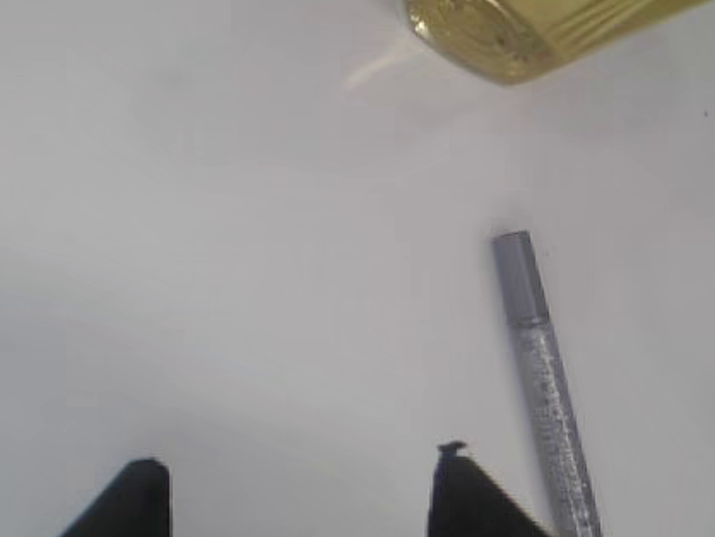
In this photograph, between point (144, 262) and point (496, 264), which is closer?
point (144, 262)

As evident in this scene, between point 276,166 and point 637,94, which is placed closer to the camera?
point 276,166

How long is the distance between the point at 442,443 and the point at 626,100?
141 mm

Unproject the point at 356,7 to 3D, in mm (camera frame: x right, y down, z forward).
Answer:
(-1, -87, 286)

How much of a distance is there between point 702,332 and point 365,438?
136mm

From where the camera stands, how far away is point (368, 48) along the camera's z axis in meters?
0.287

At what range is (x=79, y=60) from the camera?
0.256 m

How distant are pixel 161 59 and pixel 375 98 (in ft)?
0.236

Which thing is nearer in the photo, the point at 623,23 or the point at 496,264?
the point at 623,23

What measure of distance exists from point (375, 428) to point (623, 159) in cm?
13.4

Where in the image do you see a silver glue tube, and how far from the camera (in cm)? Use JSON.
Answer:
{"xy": [553, 404], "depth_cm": 29.4}

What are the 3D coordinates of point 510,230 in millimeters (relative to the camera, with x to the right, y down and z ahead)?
(53, -13, 302)

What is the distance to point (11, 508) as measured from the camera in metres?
0.244

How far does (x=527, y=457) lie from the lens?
11.83 inches

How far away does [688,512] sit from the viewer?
321 mm

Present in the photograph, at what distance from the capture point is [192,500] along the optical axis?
26.2cm

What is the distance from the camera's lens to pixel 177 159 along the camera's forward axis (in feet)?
0.868

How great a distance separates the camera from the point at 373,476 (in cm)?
28.2
